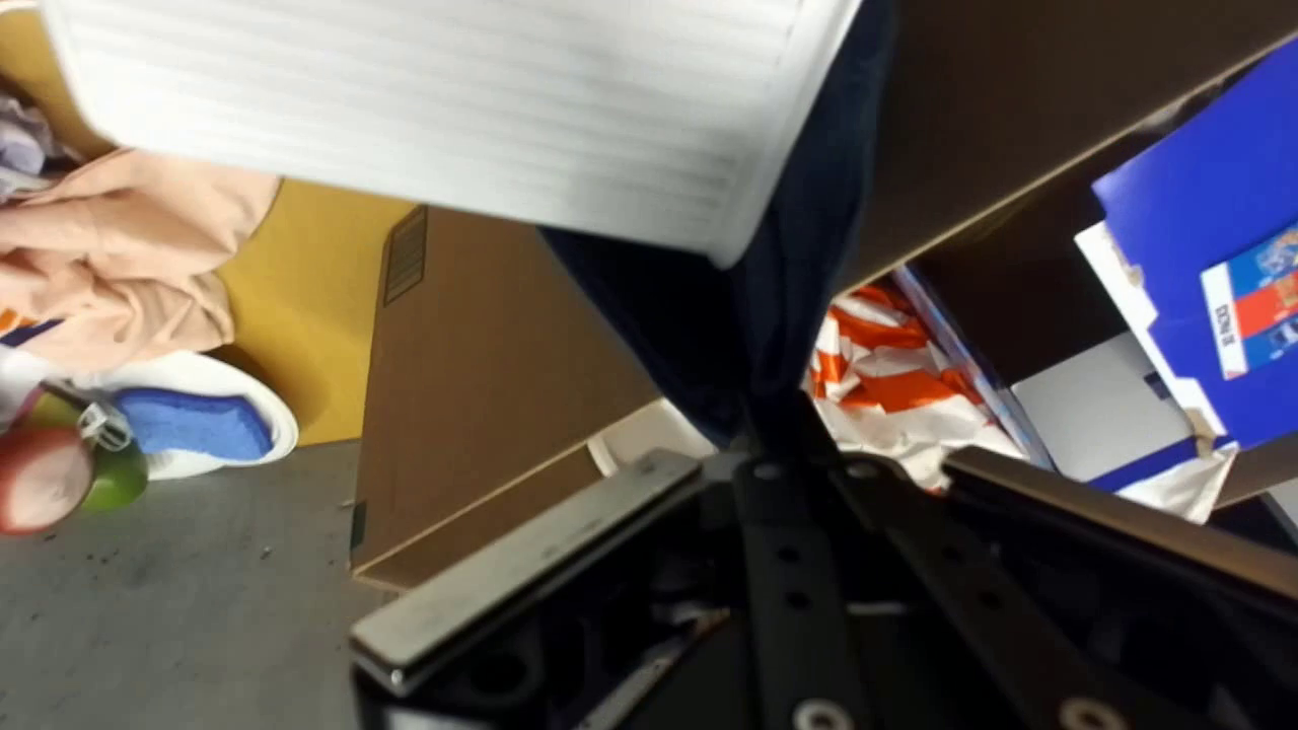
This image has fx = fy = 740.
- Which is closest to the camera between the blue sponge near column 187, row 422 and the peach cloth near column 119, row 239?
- Going with the peach cloth.
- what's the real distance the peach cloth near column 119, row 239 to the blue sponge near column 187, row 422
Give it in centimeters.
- Looks like 20.7cm.
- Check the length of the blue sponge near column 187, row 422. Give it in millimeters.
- 111mm, roughly.
